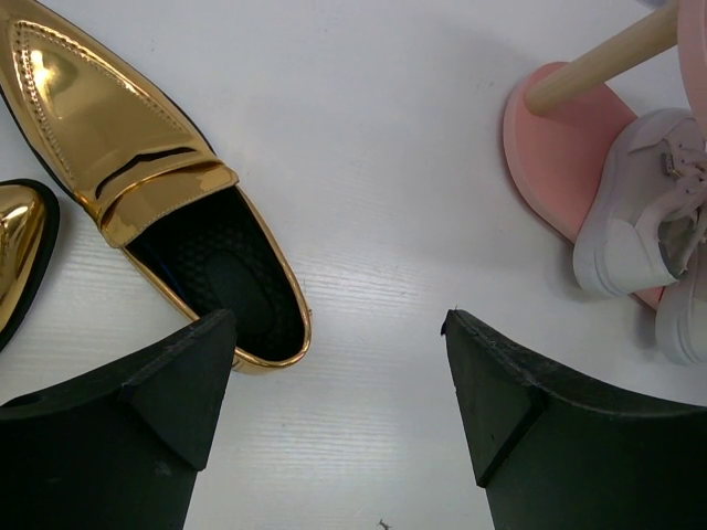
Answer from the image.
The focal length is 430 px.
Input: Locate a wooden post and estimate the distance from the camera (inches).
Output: (602, 56), 13.7 inches
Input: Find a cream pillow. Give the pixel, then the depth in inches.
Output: no cream pillow visible
